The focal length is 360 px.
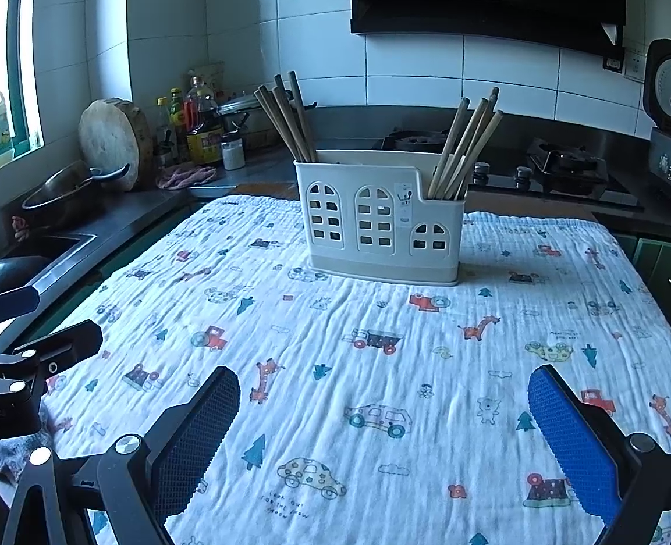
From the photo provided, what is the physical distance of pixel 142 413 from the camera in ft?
0.916

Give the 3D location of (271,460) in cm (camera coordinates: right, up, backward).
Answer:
(-5.1, -14.0, -23.9)

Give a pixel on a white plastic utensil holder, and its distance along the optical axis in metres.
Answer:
(382, 217), 0.386 metres

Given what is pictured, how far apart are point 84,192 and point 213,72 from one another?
2.314 ft

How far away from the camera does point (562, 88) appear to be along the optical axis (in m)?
0.891

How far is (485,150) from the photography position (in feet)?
3.286

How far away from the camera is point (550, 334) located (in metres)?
0.313

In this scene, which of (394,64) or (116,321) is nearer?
(116,321)

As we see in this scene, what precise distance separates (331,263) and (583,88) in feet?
3.566

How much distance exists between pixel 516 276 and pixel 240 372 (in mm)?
340

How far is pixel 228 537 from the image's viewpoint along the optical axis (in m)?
0.186

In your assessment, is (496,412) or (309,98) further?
(309,98)

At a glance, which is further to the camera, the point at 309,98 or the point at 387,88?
the point at 309,98

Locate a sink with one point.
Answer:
[42,249]

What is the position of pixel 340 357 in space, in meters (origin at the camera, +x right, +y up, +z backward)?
(0.003, -0.078, -0.326)

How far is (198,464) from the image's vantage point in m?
0.083

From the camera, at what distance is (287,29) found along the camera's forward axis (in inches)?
42.14

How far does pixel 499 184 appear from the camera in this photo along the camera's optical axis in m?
0.751

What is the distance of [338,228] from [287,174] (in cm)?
53.4

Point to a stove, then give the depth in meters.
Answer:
[557, 170], 0.781 meters

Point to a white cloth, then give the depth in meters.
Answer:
[382, 351], 0.328 meters
